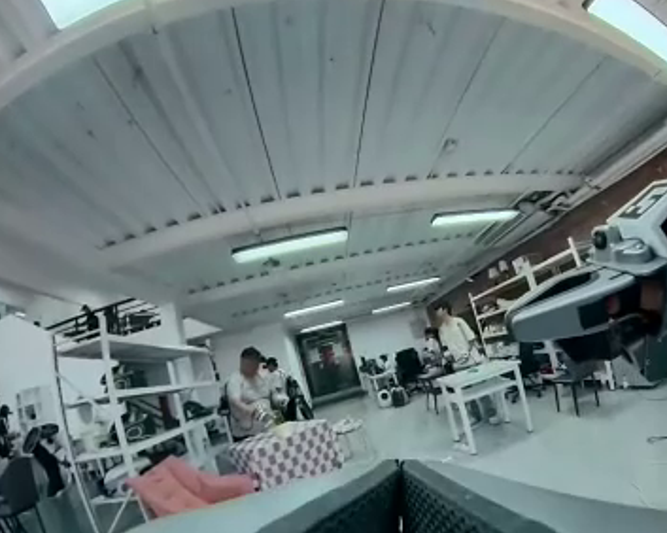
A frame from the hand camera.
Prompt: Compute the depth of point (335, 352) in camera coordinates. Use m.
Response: 6.968 meters.

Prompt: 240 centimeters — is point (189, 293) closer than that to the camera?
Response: no

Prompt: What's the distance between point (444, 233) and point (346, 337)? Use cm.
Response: About 349.4 centimeters apart.

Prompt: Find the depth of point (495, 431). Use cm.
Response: 310.7 centimeters or so.

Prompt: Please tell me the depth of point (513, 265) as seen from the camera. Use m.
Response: Around 5.263 meters.

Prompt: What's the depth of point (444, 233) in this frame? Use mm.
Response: Estimated at 5555 millimeters.

